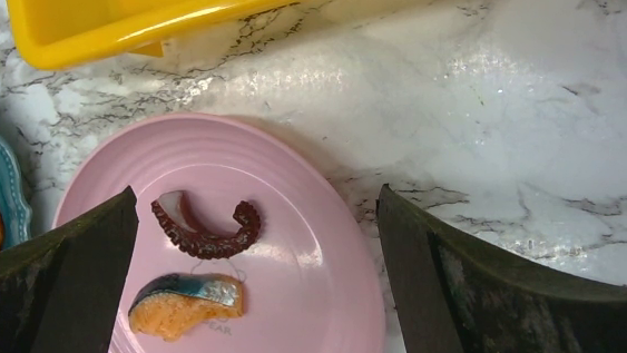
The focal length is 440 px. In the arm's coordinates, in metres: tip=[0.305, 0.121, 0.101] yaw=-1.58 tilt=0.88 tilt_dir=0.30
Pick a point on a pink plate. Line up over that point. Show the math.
Pink plate: at (293, 321)
Spot straight below the gripper: (310, 179)
Gap right in the picture ≈ -0.015 m
Gap up in the picture ≈ -0.081 m
Picture right, in the arm's axes = (cos(yaw), sin(yaw)) = (cos(-1.58), sin(-1.58)) = (-0.009, -1.000)
Picture up, in the arm's axes = (-sin(yaw), cos(yaw)) = (1.000, -0.009)
Move = gap right * picture right + gap up * picture up = -0.015 * (-0.009, -1.000) + (-0.081) * (1.000, -0.009) = (-0.081, 0.016) m
Target = tip + move = (0.305, 0.121) + (-0.081, 0.016) = (0.224, 0.137) m
Distance to move = sqrt((-0.081)^2 + 0.016^2) = 0.083 m
Lined up before the move (within 0.02 m)? 0.083 >= 0.02, so no
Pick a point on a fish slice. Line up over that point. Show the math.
Fish slice: at (187, 304)
Spot straight below the gripper: (310, 179)
Gap right in the picture ≈ -0.074 m
Gap up in the picture ≈ -0.075 m
Picture right, in the arm's axes = (cos(yaw), sin(yaw)) = (cos(-1.58), sin(-1.58)) = (-0.009, -1.000)
Picture up, in the arm's axes = (-sin(yaw), cos(yaw)) = (1.000, -0.009)
Move = gap right * picture right + gap up * picture up = -0.074 * (-0.009, -1.000) + (-0.075) * (1.000, -0.009) = (-0.074, 0.075) m
Target = tip + move = (0.305, 0.121) + (-0.074, 0.075) = (0.231, 0.196) m
Distance to move = sqrt((-0.074)^2 + 0.075^2) = 0.105 m
Lined up before the move (within 0.02 m)? 0.105 >= 0.02, so no
